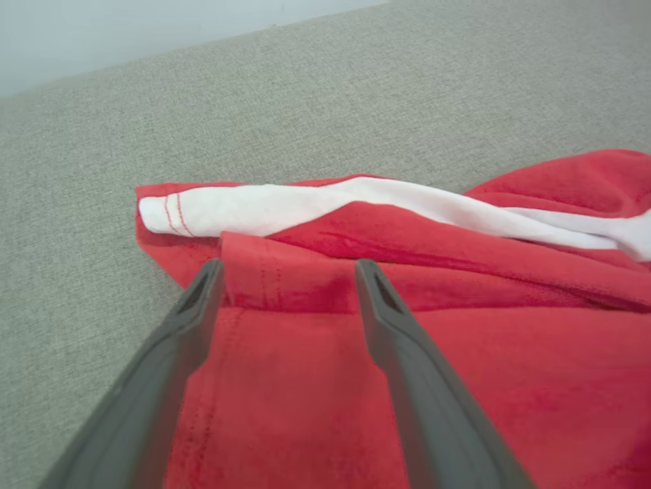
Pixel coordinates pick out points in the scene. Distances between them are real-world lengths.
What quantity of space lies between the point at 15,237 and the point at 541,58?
0.37 meters

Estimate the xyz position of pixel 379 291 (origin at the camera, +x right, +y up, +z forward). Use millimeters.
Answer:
(14, -12, 91)

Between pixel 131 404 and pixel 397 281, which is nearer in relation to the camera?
pixel 131 404

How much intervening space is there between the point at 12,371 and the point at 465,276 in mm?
189

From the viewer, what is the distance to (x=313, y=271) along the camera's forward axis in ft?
0.39

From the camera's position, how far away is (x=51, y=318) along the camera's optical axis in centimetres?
13.3

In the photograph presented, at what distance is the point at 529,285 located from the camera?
14.0cm

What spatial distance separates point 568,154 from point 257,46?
0.23m

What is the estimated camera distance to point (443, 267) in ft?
0.46

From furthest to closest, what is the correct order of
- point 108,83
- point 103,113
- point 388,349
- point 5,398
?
point 108,83 → point 103,113 → point 5,398 → point 388,349

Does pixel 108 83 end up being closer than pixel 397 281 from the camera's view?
No

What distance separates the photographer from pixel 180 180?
0.17 metres

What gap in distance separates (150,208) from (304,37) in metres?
0.20

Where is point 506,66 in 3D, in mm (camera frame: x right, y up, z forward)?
(133, 131, 254)

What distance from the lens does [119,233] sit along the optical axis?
0.15 meters

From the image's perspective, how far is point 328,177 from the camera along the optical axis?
7.28 inches

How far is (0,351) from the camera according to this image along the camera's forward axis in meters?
0.12

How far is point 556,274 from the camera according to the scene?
0.14 m

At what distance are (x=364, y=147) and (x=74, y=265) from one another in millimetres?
166

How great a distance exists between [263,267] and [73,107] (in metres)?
0.19

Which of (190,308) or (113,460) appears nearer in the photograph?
(113,460)

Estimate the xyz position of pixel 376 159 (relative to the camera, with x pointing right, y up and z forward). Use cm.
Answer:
(2.8, 4.9, 19.5)

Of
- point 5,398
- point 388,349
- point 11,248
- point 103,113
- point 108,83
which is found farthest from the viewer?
point 108,83
